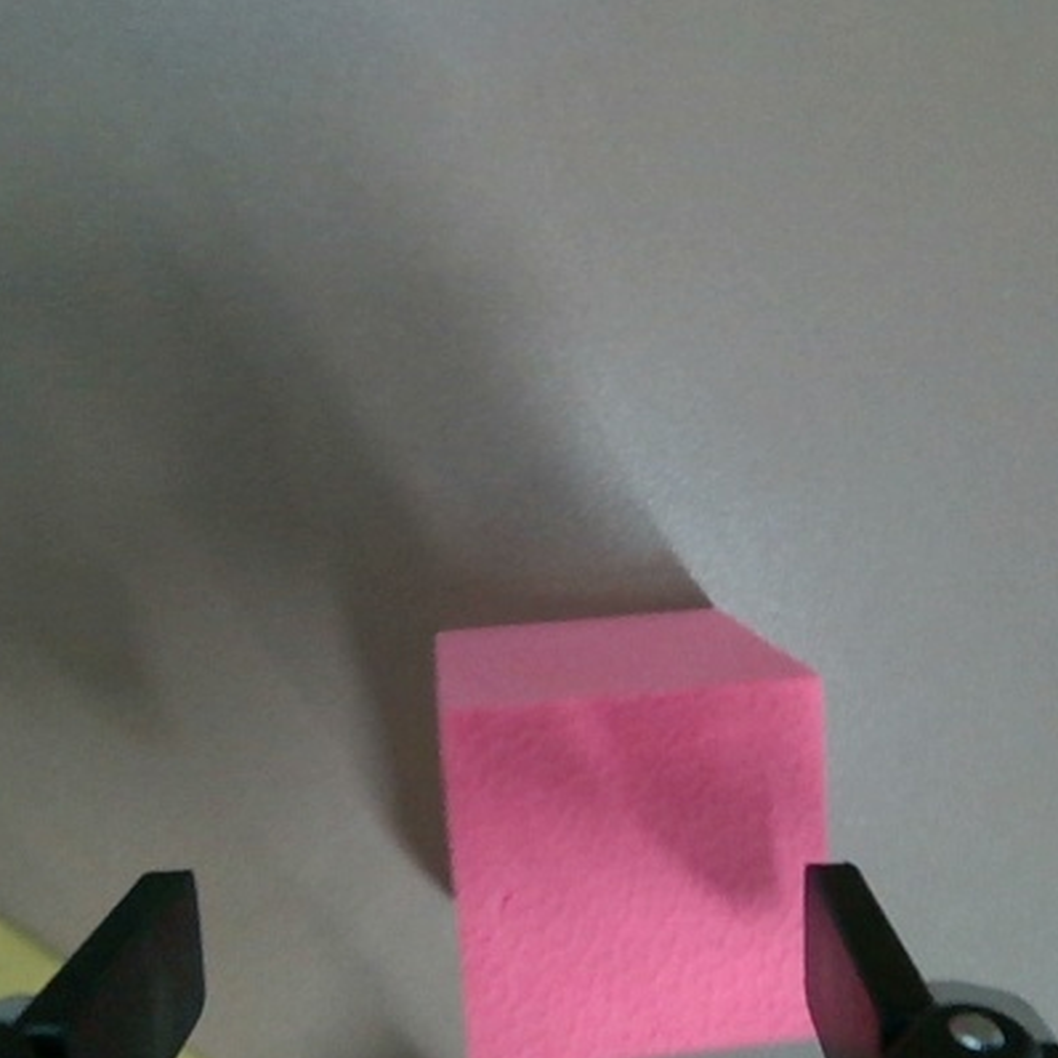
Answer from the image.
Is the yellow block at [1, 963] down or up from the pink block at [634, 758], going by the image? Down.
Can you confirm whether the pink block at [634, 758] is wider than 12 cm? No.
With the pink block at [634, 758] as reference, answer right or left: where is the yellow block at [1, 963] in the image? Left.
